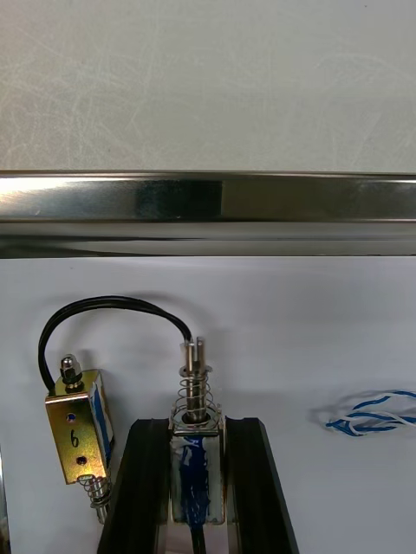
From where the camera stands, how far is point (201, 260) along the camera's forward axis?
0.367 ft

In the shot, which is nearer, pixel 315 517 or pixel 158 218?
pixel 158 218

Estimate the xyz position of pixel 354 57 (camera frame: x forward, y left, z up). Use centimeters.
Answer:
(10.8, -5.0, 6.8)

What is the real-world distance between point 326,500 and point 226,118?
14.6 centimetres

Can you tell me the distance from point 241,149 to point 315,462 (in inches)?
4.61

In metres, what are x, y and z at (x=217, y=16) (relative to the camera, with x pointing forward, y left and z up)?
(0.102, -0.006, 0.077)

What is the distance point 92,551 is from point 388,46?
204 mm

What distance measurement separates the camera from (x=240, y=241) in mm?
106

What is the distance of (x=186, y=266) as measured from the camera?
112 mm

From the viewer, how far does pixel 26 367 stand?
0.11 metres

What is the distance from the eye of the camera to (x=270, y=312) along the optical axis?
0.12m

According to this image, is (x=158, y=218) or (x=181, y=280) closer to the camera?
(x=158, y=218)

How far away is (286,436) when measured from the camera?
0.409 ft

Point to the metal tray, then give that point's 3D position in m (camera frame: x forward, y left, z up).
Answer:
[209,203], at (0.082, -0.002, 0.016)

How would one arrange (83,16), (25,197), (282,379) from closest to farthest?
(25,197), (83,16), (282,379)

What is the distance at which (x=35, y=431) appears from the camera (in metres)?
0.12

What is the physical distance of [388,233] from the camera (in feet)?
0.33

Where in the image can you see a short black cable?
(113, 303)

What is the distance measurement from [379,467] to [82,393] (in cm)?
11.5
